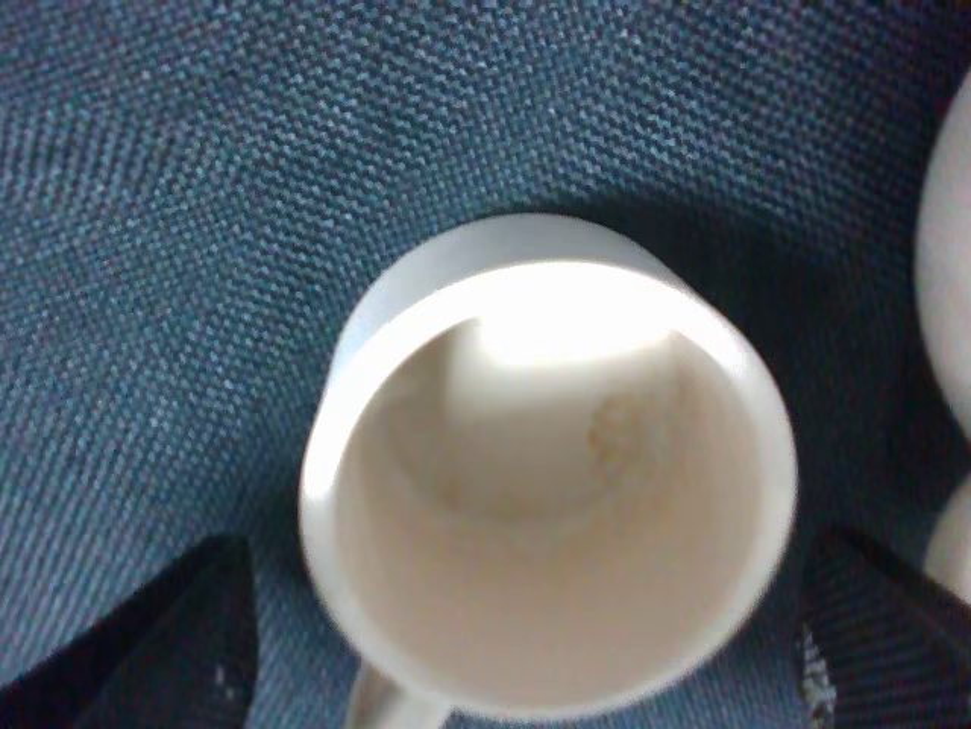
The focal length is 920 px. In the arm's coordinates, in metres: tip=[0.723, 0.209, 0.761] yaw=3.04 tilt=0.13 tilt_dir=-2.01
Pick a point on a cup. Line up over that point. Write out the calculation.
Cup: pixel (546, 473)
Going straight down, the gripper lands at: (519, 594)
Offset right in the picture: about 0.005 m
Offset up in the picture: about 0.012 m
Picture right, in the arm's axes = (cos(yaw), sin(yaw)) = (cos(3.04), sin(3.04)) = (-0.995, 0.101)
Picture up, in the arm's axes = (-sin(yaw), cos(yaw)) = (-0.101, -0.995)
Move = offset right * picture right + offset up * picture up = 0.005 * (-0.995, 0.101) + 0.012 * (-0.101, -0.995) = (-0.006, -0.011) m
New position = tip + move = (0.723, 0.209) + (-0.006, -0.011) = (0.717, 0.198) m
Distance to move = sqrt((-0.006)^2 + (-0.011)^2) = 0.013 m
Lined up before moving (within 0.02 m)? 0.013 < 0.02, so yes
